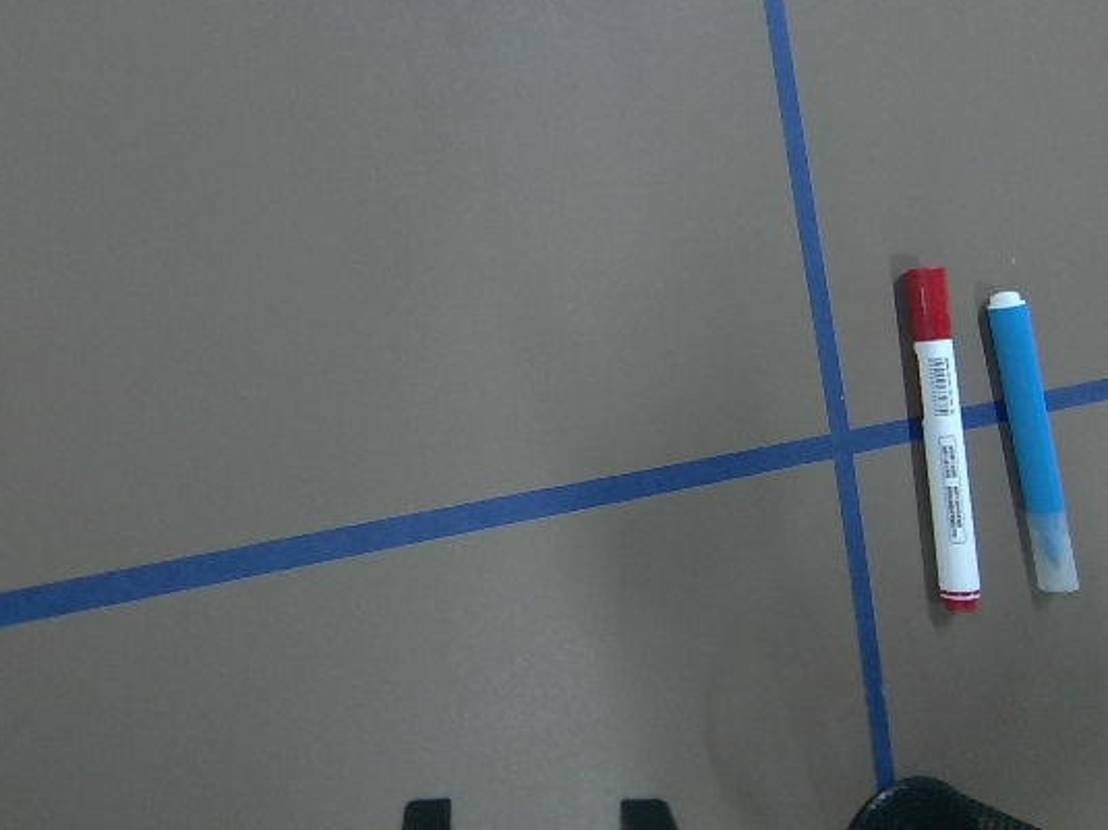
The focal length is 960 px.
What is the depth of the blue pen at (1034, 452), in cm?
42.0
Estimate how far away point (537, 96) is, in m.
0.353
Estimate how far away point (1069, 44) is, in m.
0.456
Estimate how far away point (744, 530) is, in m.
0.374
